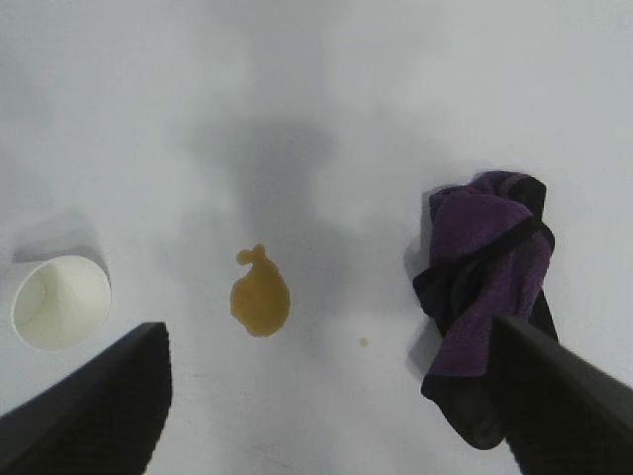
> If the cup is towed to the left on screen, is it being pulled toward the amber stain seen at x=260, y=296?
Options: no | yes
no
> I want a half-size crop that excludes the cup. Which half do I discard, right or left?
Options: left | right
left
